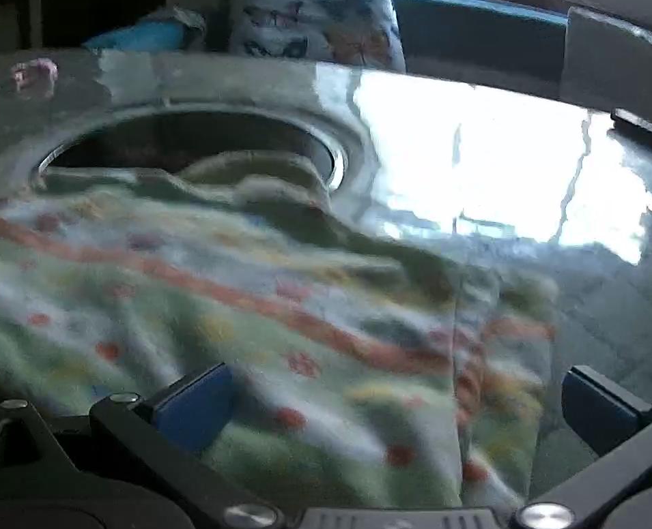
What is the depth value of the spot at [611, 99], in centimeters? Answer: Approximately 152.8cm.
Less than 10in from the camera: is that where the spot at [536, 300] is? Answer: yes
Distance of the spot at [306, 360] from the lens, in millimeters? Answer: Around 174mm.
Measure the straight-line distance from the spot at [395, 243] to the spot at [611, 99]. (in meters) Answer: approx 1.718m
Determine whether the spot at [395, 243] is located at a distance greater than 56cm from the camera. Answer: no
